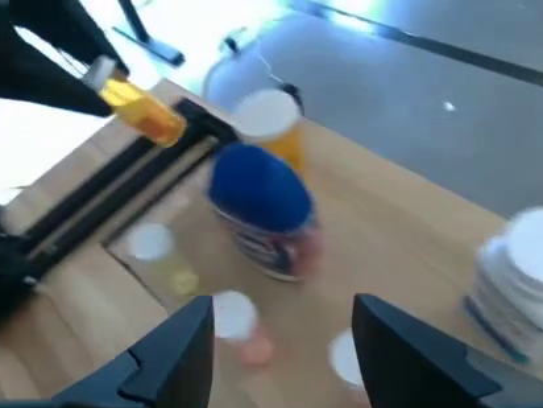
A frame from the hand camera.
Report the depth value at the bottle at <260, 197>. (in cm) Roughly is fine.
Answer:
approximately 23 cm
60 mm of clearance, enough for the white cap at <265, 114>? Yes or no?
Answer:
yes
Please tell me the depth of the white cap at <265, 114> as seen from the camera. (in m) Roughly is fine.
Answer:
approximately 0.29 m
